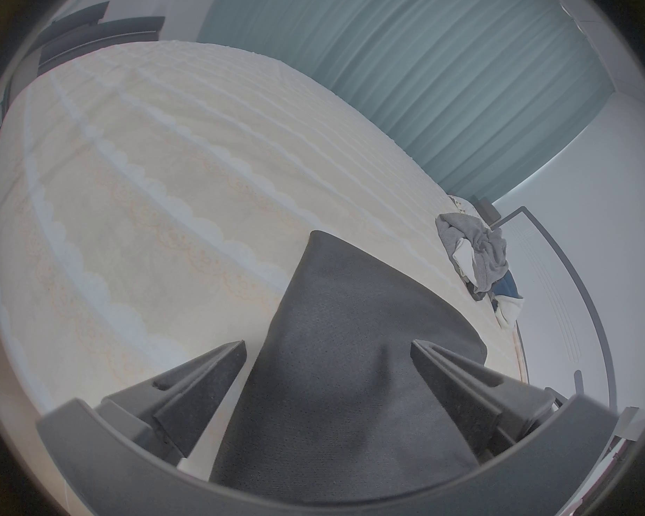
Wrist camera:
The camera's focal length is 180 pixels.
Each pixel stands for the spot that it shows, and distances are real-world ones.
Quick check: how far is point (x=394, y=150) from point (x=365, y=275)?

Looks like 846 millimeters.

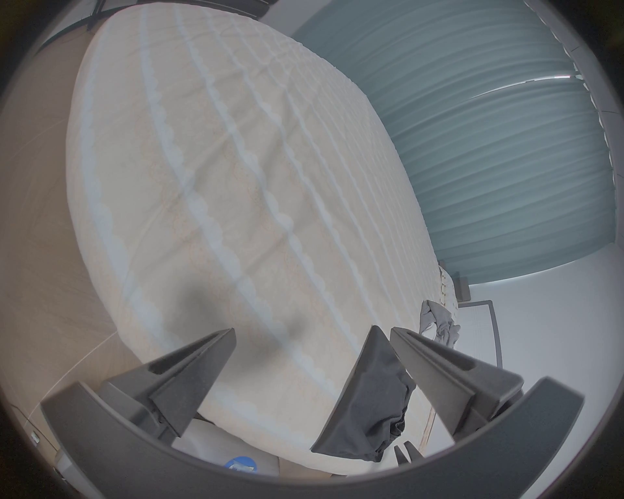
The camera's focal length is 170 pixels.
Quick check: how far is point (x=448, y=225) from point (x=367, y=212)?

Looks like 1483 millimeters.

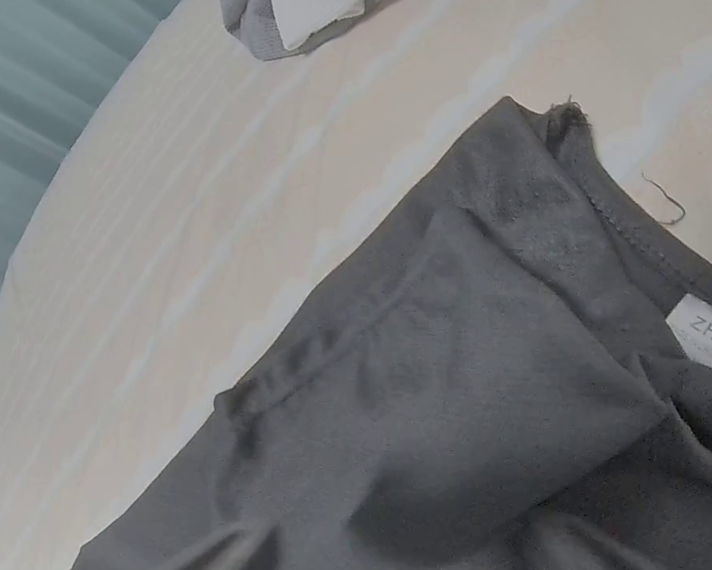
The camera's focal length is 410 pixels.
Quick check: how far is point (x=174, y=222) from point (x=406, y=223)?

Looks like 233 millimeters.

